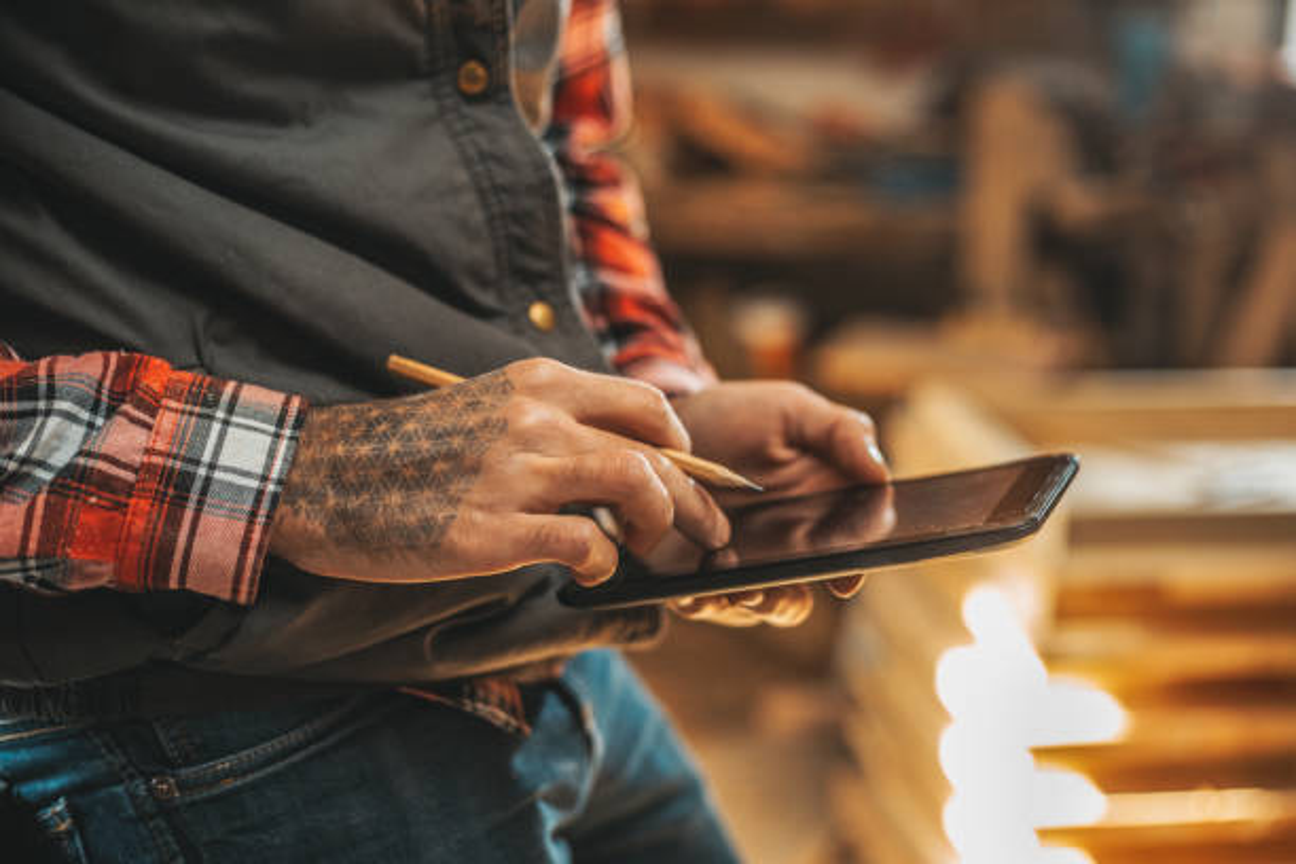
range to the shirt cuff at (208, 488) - 24.2 in
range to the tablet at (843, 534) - 26.7 in
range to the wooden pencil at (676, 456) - 25.6 in
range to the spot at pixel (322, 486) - 24.5 in
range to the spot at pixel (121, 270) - 26.2 in
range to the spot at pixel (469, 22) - 27.5 in
